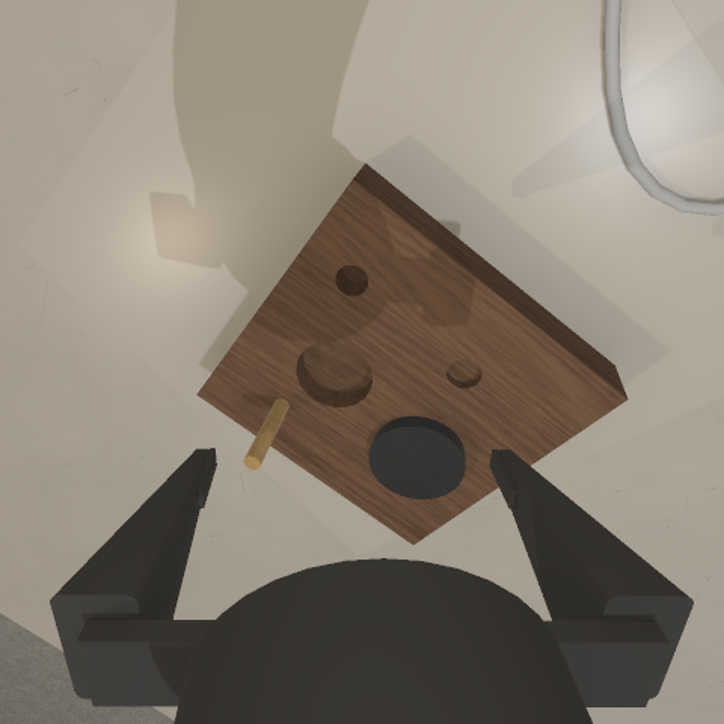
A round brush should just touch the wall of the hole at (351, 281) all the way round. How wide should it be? 0.6 inches.
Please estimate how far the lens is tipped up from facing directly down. 33°.
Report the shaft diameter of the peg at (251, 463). 0.3 inches.
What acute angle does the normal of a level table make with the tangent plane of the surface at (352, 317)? 90°.
